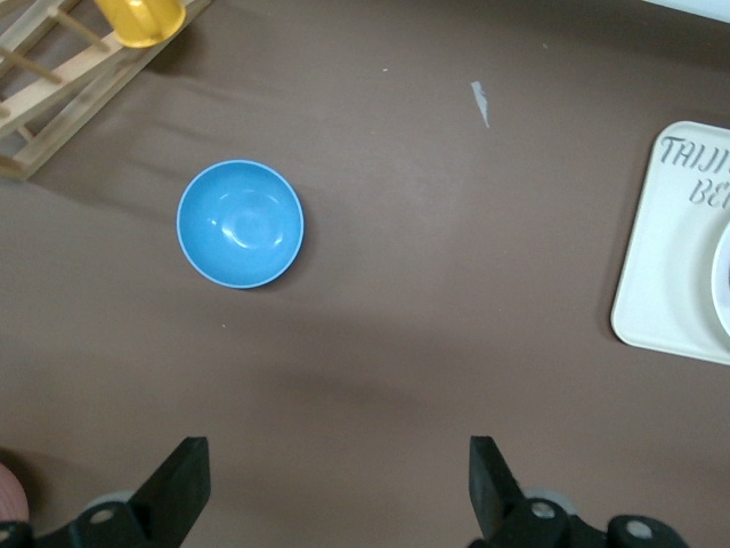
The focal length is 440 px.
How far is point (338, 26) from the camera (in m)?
0.498
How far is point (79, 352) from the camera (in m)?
0.528
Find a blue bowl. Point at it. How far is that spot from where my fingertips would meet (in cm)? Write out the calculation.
Where the fingertips would meet: at (340, 446), depth: about 16.4 cm
Blue bowl: at (240, 211), depth: about 50.0 cm
Forward = object depth - fingertip depth = 50.0 - 16.4 = 33.6 cm
Right of the fingertips: about -13.5 cm
Down from the fingertips: about -13.9 cm
Straight-line distance = sqrt(forward^2 + right^2 + down^2) = sqrt(33.6^2 + (-13.5)^2 + (-13.9)^2) = 38.8 cm
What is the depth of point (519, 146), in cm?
51.0
